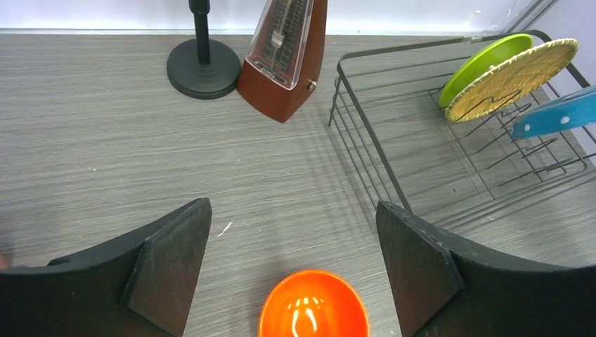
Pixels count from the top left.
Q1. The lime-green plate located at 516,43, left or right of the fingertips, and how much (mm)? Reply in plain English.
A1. I need to move sideways to line up with the lime-green plate located at 516,43, and the move is 307 mm to the right.

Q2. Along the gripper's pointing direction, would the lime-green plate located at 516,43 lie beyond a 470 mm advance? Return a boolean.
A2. False

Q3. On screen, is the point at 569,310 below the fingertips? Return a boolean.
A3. True.

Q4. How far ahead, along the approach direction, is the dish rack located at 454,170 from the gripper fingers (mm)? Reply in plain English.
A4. In the gripper's forward direction, the gap from the tips to the dish rack located at 454,170 measures 227 mm.

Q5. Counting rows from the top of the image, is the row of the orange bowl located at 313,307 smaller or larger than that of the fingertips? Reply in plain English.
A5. The row number is larger for the orange bowl located at 313,307.

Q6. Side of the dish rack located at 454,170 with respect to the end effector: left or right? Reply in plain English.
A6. To bring the tool in line with the dish rack located at 454,170, nudge it right.

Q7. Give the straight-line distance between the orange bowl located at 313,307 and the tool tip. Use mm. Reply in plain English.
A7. The gap between the jaw tips and the orange bowl located at 313,307 is about 223 mm.

